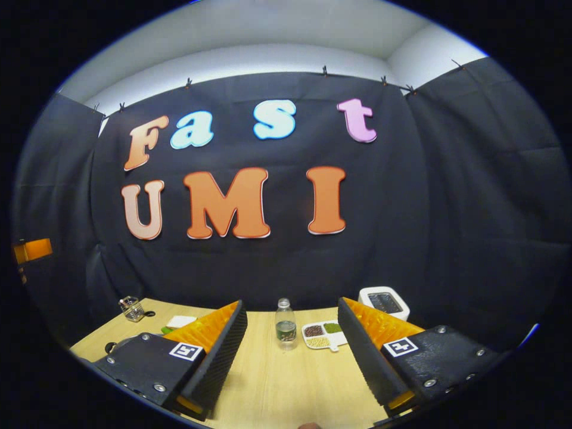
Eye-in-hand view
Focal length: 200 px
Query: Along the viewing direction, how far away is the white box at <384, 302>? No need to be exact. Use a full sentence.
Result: The z-distance from the camera to the white box at <384, 302> is 42 cm.
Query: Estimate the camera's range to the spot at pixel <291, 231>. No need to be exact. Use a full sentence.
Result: In camera coordinates, the spot at pixel <291, 231> has a depth of 74 cm.
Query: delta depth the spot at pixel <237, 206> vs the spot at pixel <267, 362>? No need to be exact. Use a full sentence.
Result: Taking the spot at pixel <267, 362> as the reference, the spot at pixel <237, 206> is farther away by 34 cm.
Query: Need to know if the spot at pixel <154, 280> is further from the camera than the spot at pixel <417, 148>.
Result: No
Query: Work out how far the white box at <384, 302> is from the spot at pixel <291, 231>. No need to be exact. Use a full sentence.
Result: The 3D distance between the white box at <384, 302> and the spot at pixel <291, 231> comes to 45 cm.
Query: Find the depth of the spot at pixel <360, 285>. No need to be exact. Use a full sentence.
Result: The distance between the camera and the spot at pixel <360, 285> comes out to 75 cm.
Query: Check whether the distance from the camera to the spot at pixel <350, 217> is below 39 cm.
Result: No
